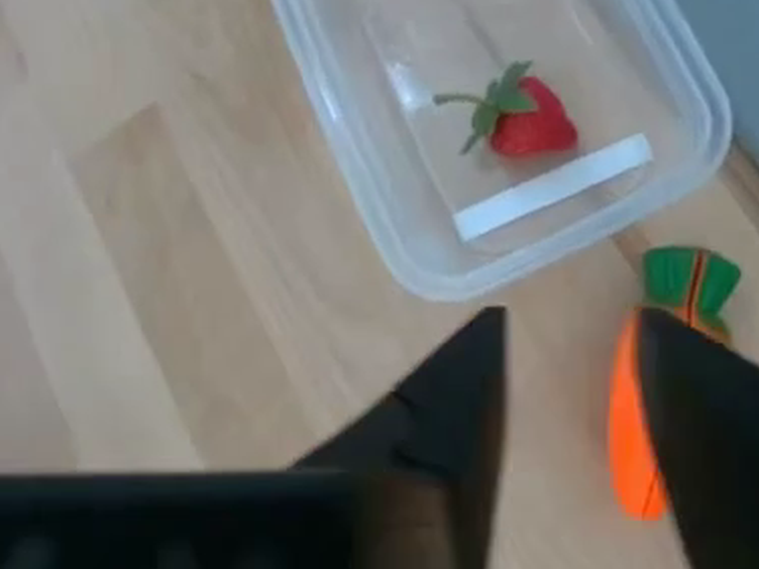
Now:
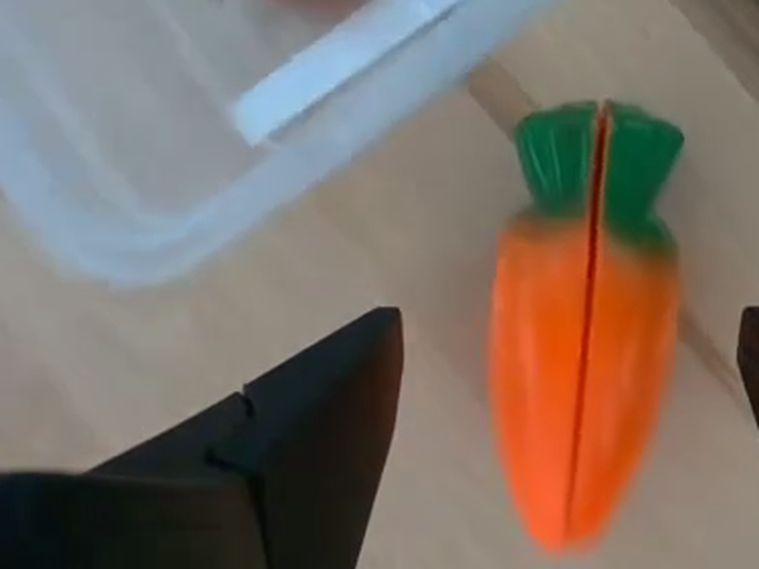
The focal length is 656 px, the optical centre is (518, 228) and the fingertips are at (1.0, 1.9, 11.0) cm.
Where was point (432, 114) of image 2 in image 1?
[589, 249]
